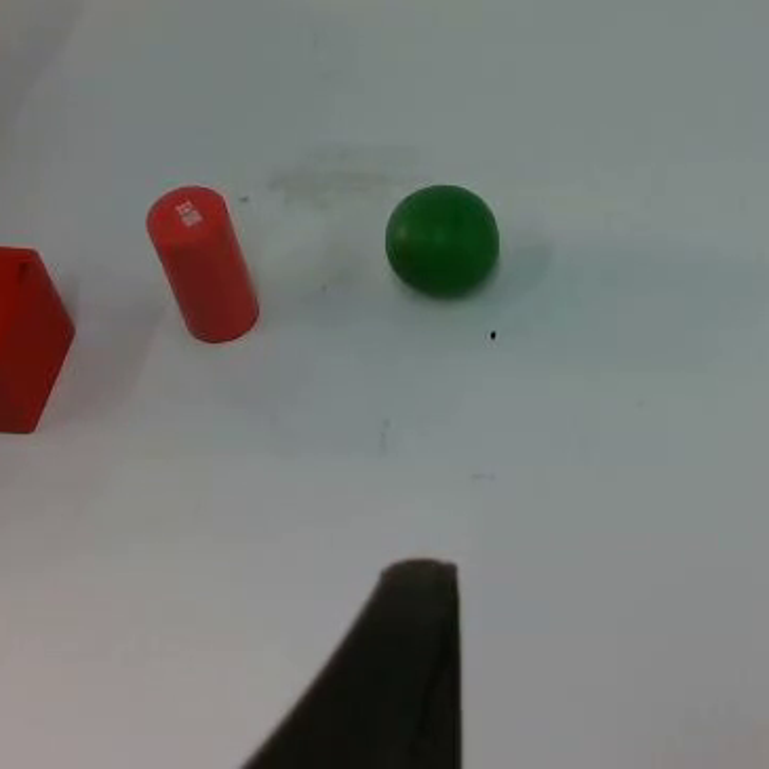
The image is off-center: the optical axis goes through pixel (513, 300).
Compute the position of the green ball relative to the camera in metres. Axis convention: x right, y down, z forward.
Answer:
(-0.029, -0.026, 0.489)
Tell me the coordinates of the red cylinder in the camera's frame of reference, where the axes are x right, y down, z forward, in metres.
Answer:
(-0.115, -0.025, 0.459)
